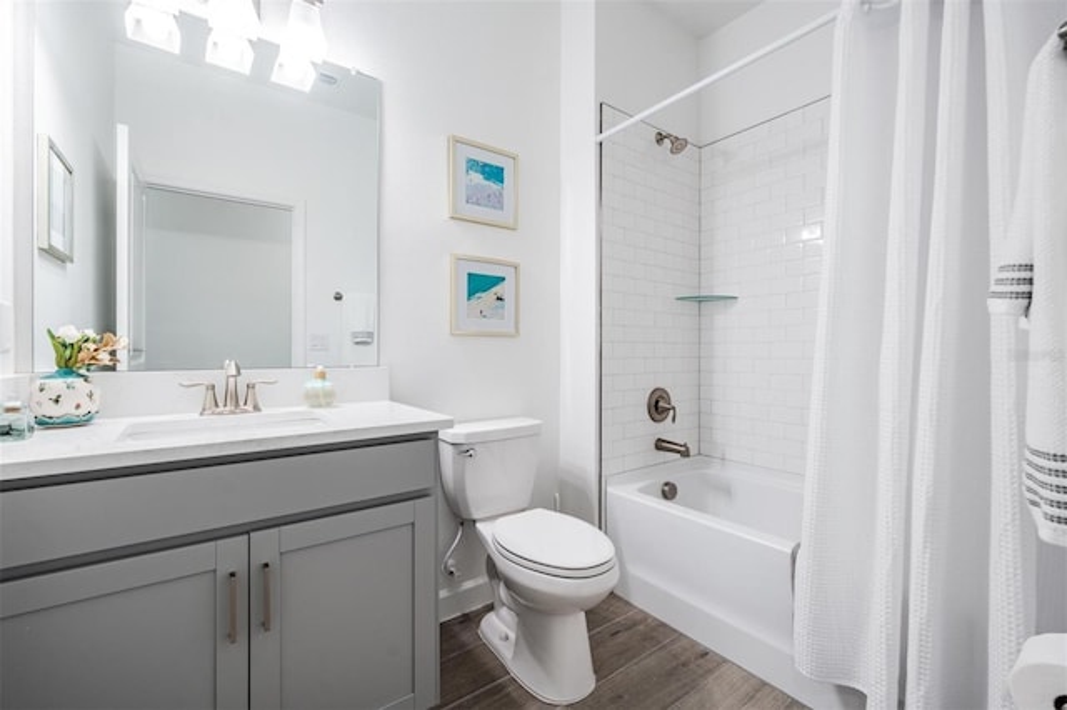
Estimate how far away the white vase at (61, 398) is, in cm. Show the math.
Endpoints: (31, 398), (99, 398)
Physical size ≈ 16.9 cm
Size in pixels = 99 − 31 = 68 px
Focal length ≈ 490 px
Distance = focal length × physical size ÷ size in pixels = 490 × 16.9 ÷ 68 = 121.8 cm
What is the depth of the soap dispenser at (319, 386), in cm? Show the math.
Endpoints: (319, 365), (319, 408)
Physical size ≈ 14.4 cm
Size in pixels = 408 − 365 = 43 px
Distance = focal length × physical size ÷ size in pixels = 490 × 14.4 ÷ 43 = 164.1 cm
